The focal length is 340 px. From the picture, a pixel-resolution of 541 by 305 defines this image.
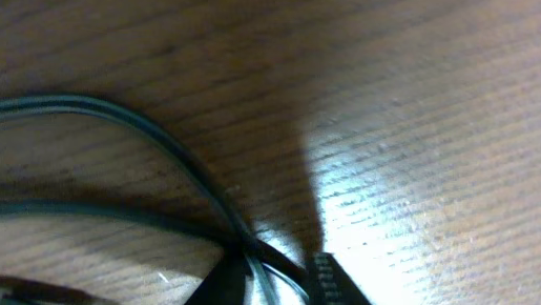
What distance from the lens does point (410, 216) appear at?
94mm

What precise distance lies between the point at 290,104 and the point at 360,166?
0.03m

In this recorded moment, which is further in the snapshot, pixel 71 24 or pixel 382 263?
pixel 382 263

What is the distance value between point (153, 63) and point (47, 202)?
0.04 metres

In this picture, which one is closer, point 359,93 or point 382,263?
point 359,93

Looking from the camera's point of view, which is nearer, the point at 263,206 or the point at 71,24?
the point at 71,24

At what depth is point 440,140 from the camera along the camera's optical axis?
85 mm

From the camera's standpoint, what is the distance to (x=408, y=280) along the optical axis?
0.10 meters

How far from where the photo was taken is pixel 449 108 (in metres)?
0.08

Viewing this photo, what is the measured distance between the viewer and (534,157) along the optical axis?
0.09 meters

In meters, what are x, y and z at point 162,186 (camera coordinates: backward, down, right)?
(-0.083, 0.008, -0.026)

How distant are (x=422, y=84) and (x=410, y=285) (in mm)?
63

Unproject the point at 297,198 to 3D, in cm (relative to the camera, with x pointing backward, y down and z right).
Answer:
(-8.8, 1.2, 0.7)

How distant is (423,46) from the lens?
7.5 centimetres

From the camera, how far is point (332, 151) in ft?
0.27

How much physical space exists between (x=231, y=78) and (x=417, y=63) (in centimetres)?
4.2

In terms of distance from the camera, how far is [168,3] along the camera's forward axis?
0.07 meters

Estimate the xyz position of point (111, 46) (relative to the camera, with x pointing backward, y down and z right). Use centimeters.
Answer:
(-6.9, -2.1, -3.2)

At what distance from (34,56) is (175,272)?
6.1cm

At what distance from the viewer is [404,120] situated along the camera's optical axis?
8.2 centimetres

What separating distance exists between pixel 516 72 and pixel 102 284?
119 mm
